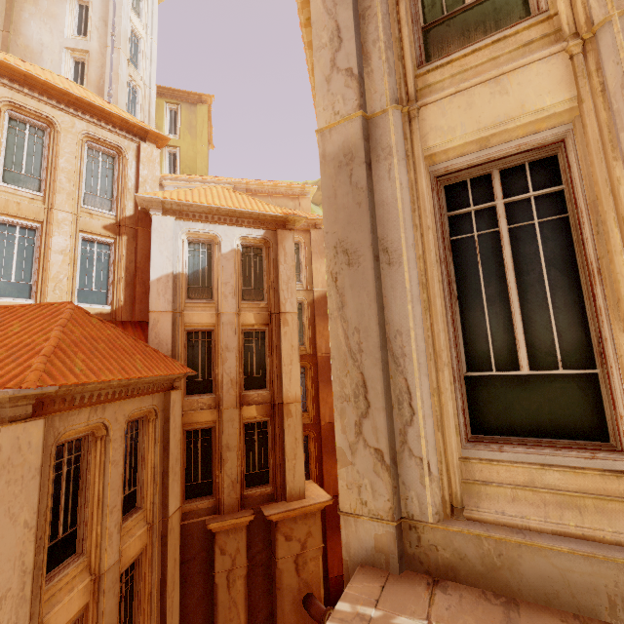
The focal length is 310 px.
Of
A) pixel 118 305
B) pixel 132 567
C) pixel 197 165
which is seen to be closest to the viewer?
pixel 132 567

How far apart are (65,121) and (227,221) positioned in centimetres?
667

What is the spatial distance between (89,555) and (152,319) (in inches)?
278

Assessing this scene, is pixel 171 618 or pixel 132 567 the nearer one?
pixel 132 567

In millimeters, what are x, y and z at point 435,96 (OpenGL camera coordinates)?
(1229, 2152, -3109)

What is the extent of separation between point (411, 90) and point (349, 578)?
4.71 meters

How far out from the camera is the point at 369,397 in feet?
9.32

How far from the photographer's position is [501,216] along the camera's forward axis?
295cm

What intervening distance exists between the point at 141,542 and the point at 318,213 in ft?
107

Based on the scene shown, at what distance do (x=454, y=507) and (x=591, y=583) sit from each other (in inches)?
34.4

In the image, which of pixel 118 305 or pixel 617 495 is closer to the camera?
pixel 617 495

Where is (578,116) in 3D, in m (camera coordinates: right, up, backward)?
(2.24, 1.64, -2.62)

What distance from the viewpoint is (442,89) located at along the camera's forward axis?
10.4ft

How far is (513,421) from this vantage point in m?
2.77

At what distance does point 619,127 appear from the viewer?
2326 mm

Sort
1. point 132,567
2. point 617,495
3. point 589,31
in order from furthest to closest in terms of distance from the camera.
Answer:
point 132,567 > point 589,31 > point 617,495

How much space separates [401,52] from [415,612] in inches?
200

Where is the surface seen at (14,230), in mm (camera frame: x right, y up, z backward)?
(-10032, 2742, -10508)

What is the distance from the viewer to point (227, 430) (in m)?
12.3

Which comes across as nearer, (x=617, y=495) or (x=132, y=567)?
(x=617, y=495)

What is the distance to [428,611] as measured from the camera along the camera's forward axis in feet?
7.17

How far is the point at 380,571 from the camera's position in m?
2.60

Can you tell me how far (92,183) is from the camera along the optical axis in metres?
12.4
